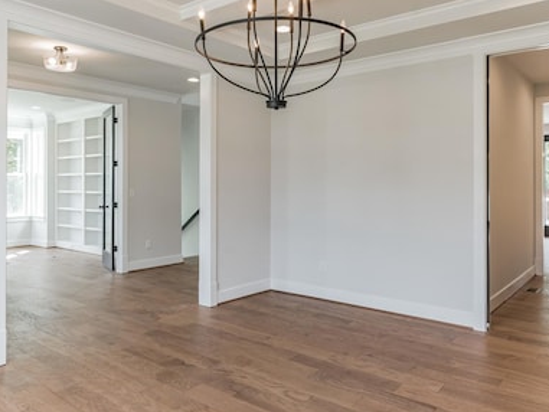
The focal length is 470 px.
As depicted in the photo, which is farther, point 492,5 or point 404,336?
point 404,336

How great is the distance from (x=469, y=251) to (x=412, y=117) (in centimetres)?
136

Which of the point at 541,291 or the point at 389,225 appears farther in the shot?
the point at 541,291

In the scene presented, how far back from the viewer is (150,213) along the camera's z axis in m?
7.04

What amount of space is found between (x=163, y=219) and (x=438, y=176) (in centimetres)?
436

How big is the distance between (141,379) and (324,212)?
2740mm

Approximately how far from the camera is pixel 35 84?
18.3 feet

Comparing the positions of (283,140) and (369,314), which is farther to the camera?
(283,140)

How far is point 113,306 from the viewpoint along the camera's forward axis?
4.96 meters

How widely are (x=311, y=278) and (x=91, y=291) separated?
2.61m

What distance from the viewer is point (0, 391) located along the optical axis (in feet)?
9.66

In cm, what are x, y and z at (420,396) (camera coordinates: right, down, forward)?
(89, 116, 293)

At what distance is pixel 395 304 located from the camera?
15.5 feet

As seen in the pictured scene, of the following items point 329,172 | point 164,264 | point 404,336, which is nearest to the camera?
point 404,336

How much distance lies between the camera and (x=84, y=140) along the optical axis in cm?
824

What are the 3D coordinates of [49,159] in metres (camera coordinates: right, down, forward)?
(-4.36, -0.92, 8.98)

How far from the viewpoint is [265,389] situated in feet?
9.88

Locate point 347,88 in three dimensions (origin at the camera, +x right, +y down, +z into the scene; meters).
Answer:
(0.79, -1.26, 4.94)

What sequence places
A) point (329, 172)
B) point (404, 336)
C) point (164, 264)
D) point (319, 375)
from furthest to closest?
point (164, 264) → point (329, 172) → point (404, 336) → point (319, 375)

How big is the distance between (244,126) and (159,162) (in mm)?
2379

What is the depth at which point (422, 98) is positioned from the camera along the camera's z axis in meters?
4.44

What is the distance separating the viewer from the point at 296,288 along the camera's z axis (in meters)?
5.48

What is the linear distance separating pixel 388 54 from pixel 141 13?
7.77 ft
